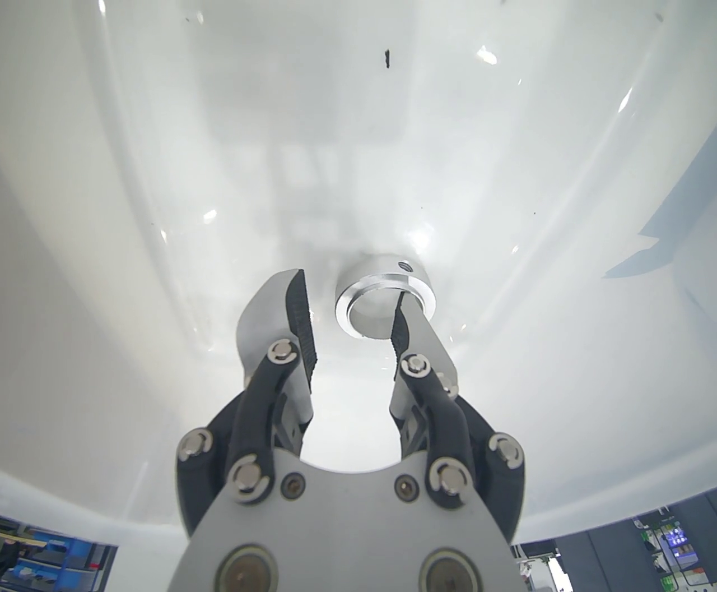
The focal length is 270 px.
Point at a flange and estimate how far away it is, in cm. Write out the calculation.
Position in the image: (369, 288)
Opposite edges: (336, 317), (427, 275)
Size in the image = √((427 - 336)² + (317 - 275)²) = 100 px
True size ≈ 4.7 cm
Distance = focal length × true size / size in the image = 270 × 4.7 / 100 = 12.7 cm
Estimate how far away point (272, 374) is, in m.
0.082
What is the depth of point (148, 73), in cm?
7.5
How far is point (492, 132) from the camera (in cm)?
9.2
